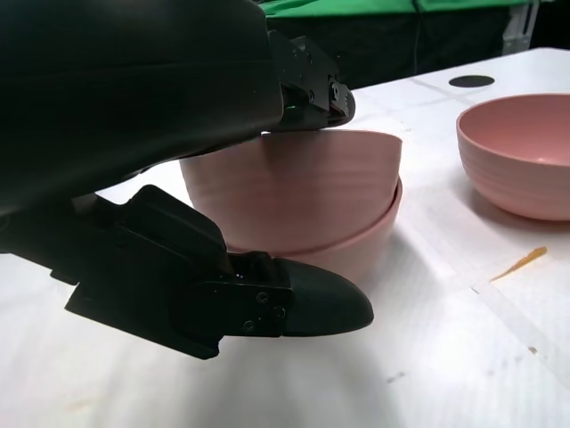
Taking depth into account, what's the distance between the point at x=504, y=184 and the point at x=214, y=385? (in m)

~0.206 metres

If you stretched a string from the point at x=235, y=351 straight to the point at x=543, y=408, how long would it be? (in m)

~0.142 metres

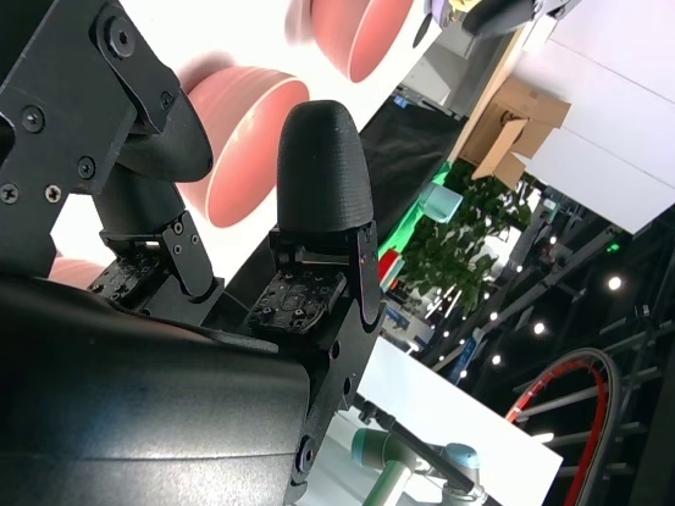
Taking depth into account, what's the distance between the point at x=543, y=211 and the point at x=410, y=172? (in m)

~3.976 metres

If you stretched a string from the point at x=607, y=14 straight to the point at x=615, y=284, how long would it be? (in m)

~3.359 metres

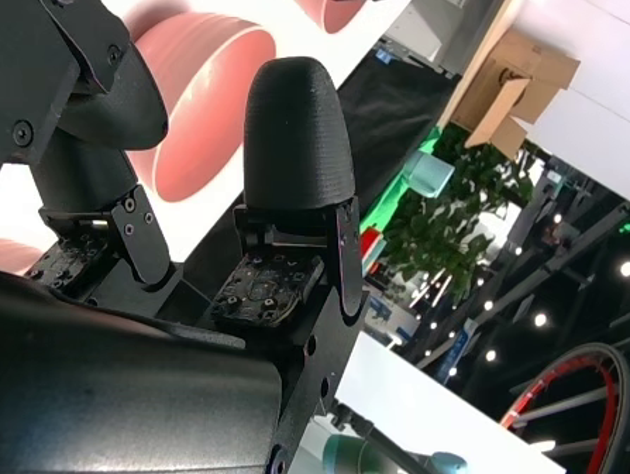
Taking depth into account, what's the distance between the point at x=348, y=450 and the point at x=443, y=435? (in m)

~0.893 metres

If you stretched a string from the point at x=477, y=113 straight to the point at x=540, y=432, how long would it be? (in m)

~3.566 metres

